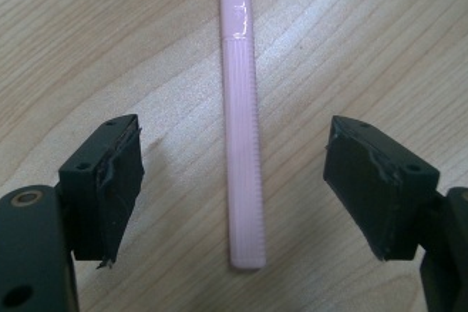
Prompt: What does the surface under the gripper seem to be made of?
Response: Wood or wood-look laminate

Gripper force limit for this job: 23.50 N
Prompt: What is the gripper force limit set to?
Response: 23.50 N

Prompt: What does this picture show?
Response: A long, thin, pale pink object lies on a wood-grain surface between two dark gripper fingers.

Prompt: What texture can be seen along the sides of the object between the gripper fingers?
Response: It has fine ridges along its edges.

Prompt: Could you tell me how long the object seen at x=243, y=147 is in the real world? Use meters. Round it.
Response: 0.08

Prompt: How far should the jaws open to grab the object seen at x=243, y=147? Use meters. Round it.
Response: 0.01

